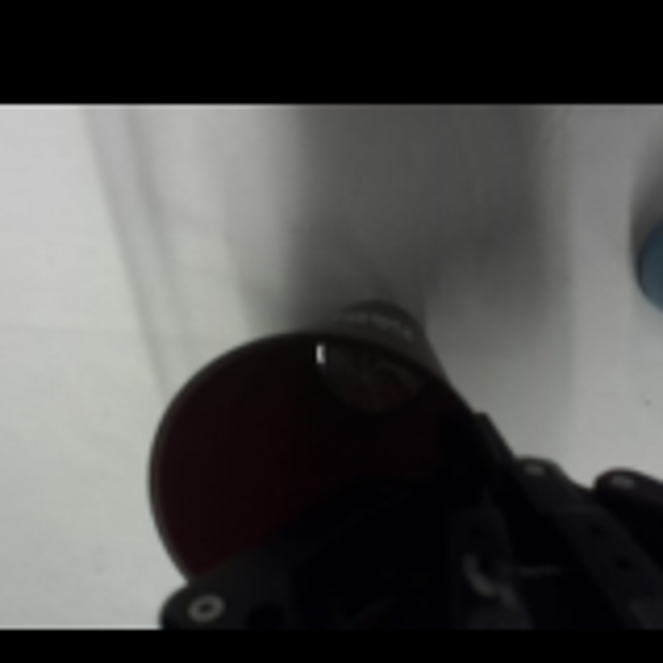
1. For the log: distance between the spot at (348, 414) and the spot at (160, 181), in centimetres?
14.1 centimetres
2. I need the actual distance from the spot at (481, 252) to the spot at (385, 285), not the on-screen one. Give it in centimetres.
4.9 centimetres
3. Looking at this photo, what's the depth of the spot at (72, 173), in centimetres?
25.5 centimetres
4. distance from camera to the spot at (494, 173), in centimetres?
23.5 centimetres
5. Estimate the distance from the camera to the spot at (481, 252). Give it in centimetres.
24.4 centimetres
